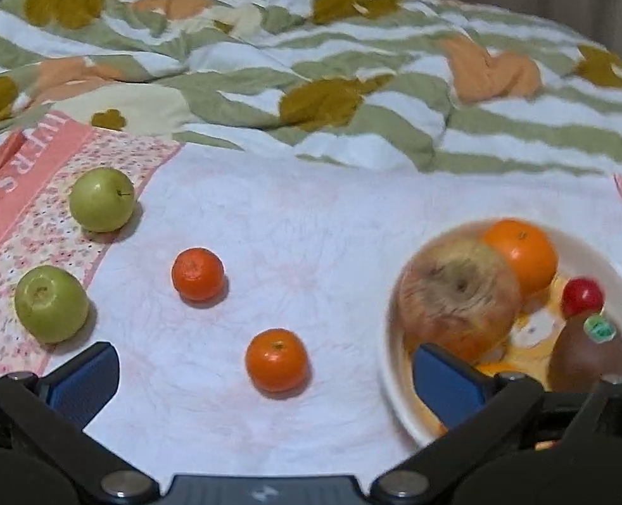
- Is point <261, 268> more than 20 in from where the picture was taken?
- no
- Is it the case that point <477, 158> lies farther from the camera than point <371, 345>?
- yes
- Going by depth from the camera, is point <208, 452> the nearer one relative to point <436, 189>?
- yes
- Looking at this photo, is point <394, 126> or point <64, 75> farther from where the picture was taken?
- point <64, 75>
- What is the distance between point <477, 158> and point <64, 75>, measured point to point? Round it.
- approximately 33 in
